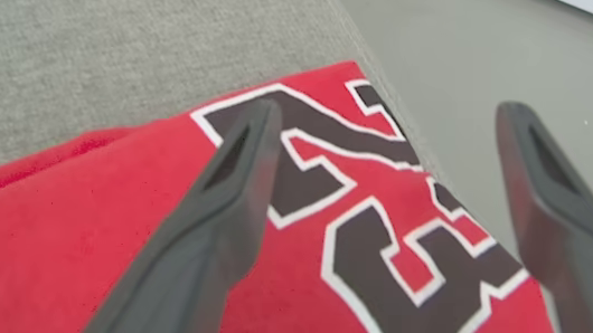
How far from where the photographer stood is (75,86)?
0.593ft

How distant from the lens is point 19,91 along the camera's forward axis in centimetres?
17.6

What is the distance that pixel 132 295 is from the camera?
73mm

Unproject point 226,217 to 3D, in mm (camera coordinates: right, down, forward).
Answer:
(-10, 7, 83)

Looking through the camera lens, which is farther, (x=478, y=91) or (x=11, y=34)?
(x=478, y=91)

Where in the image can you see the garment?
(5, 314)

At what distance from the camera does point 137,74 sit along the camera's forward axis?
0.188 metres

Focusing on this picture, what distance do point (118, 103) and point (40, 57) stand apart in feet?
0.094

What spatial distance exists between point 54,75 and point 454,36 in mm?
621

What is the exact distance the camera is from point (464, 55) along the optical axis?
0.700 meters

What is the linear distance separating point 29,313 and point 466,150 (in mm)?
566

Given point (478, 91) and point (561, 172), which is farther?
point (478, 91)

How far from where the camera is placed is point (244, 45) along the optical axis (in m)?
0.205

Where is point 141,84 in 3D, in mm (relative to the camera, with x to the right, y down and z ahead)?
(-50, -27, 187)

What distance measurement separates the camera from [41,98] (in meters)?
0.177

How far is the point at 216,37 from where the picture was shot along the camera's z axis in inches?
8.00
